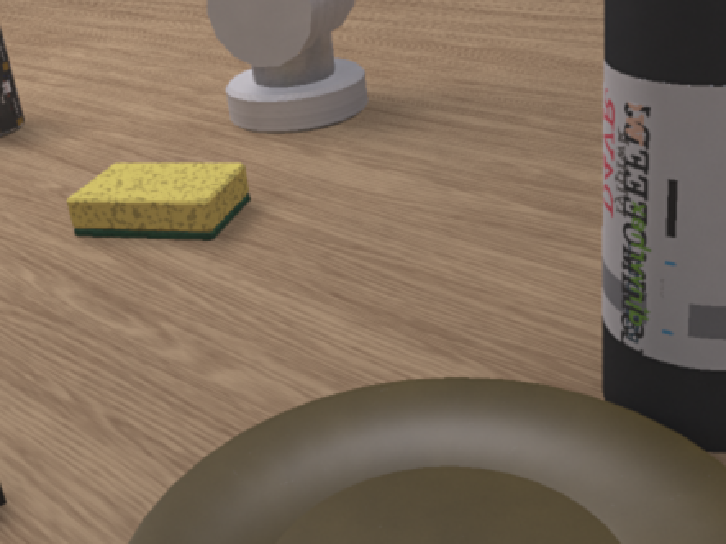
how far away is the spot at (405, 490) from the sponge near (159, 202)
Answer: roughly 321 mm
What's the z-distance of the sponge near (159, 202) from the camera?
Answer: Roughly 640 mm from the viewpoint.
What is the Euclidean distance between the spot at (51, 248) and the spot at (428, 398)?
Answer: About 343 mm, straight-line.
Depth estimate for the spot at (626, 331), please.
Answer: Estimated at 403 mm.
Which has more distance from the camera: the spot at (405, 490) or the spot at (579, 220)?
Answer: Probably the spot at (579, 220).
What's the distance to the spot at (51, 248) from the camera position?
Answer: Roughly 660 mm from the viewpoint.
